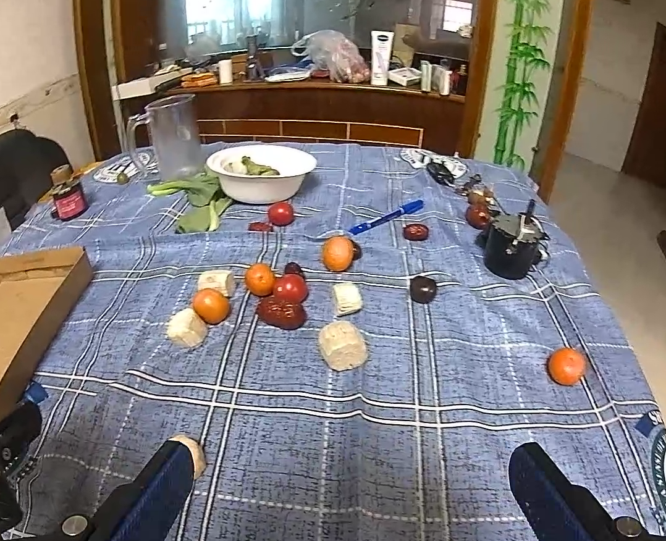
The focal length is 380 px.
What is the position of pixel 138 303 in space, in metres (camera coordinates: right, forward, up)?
(-0.197, 0.348, -0.027)

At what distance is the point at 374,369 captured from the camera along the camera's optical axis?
0.292 meters

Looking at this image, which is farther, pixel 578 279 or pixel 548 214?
pixel 548 214

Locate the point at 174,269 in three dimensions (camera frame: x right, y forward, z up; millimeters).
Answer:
(-175, 396, 6)

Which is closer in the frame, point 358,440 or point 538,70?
point 358,440

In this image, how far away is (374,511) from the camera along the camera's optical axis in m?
0.195

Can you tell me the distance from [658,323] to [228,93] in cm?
220.2

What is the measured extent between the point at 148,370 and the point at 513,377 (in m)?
0.303

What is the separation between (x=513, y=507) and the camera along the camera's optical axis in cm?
18.9

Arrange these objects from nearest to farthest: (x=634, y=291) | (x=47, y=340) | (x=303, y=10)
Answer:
1. (x=47, y=340)
2. (x=303, y=10)
3. (x=634, y=291)

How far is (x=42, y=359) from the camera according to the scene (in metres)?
0.289

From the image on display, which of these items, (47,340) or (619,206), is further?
(619,206)

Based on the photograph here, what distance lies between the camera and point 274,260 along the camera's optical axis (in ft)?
1.346

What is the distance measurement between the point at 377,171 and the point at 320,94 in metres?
0.510

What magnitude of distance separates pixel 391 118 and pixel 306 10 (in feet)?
1.662

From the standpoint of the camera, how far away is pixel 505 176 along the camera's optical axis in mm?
636

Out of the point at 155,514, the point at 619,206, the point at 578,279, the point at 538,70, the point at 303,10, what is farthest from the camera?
the point at 619,206

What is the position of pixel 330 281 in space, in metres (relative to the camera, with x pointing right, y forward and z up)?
(-0.002, 0.384, -0.011)

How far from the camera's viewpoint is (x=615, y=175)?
10.888 feet

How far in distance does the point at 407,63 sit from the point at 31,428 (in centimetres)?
122.7

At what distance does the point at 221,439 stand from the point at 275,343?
0.099m

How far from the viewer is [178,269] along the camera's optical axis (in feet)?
1.302

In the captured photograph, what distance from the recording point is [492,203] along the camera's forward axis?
20.05 inches
